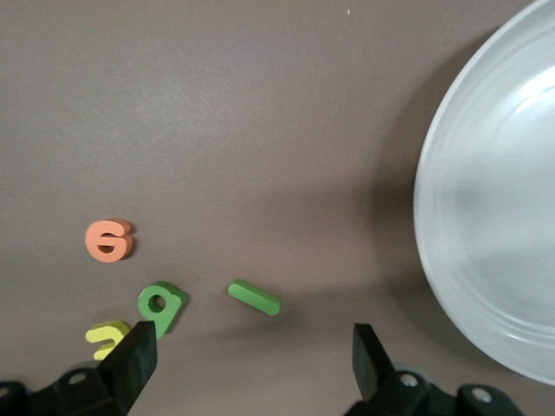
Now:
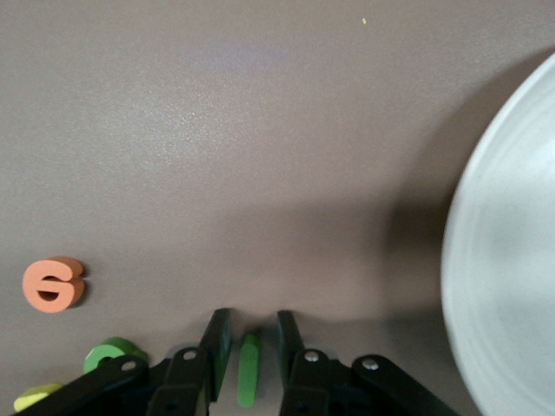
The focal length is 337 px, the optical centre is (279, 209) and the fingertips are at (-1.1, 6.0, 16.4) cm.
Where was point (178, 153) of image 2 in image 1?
[202, 129]
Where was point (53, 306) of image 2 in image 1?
[110, 257]
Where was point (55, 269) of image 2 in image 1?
[111, 227]
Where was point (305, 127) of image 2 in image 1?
[305, 102]
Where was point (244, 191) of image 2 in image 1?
[258, 156]
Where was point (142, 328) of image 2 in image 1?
[180, 272]
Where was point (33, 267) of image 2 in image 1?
[93, 226]
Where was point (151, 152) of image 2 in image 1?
[180, 130]
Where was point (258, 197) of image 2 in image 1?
[269, 161]
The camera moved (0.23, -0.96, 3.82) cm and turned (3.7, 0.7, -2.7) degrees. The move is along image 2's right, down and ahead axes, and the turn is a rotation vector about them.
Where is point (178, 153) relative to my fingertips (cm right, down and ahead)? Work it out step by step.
Same point in image 1: (202, 129)
Lens distortion: small
Without the rotation = (202, 129) rotated by (-3.7, -0.7, 2.7) degrees = (202, 148)
Disparity in x = 202 - 178 = 24 px
Pixels from centre = 202 - 279 = -77 px
Depth = (focal length × move right - pixels from centre × move ahead) / disparity = (337 × 0.23 - (-77) × 3.82) / 24 = (77.51 - (-294.14)) / 24 = 371.65 / 24 = 15.5 cm
Right of the camera = (x - centre x) × depth / focal length = (178 - 279) × 15.5 / 337 = -4.6 cm
Down from the camera = (y - centre y) × depth / focal length = (153 - 209) × 15.5 / 337 = -2.6 cm
From the fingertips = (right, down, depth) - fingertips = (-4.6, -2.6, 15.5) - (-1.1, 6.0, 16.4) = (-3.5, -8.6, -0.9) cm
Between the fingers? no
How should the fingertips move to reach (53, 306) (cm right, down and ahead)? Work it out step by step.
Same point in image 1: (110, 257)
Lens distortion: small
Without the rotation = (110, 257) rotated by (-3.7, -0.7, 2.7) degrees = (100, 272)
Disparity in x = 100 - 53 = 47 px
Pixels from centre = 100 - 279 = -179 px
Depth = (focal length × move right - pixels from centre × move ahead) / disparity = (337 × 0.23 - (-179) × 3.82) / 47 = (77.51 - (-683.78)) / 47 = 761.29 / 47 = 16.2 cm
Right of the camera = (x - centre x) × depth / focal length = (53 - 279) × 16.2 / 337 = -10.9 cm
Down from the camera = (y - centre y) × depth / focal length = (306 - 209) × 16.2 / 337 = 4.7 cm
From the fingertips = (right, down, depth) - fingertips = (-10.9, 4.7, 16.2) - (-1.1, 6.0, 16.4) = (-9.8, -1.3, -0.2) cm
Between the fingers? no
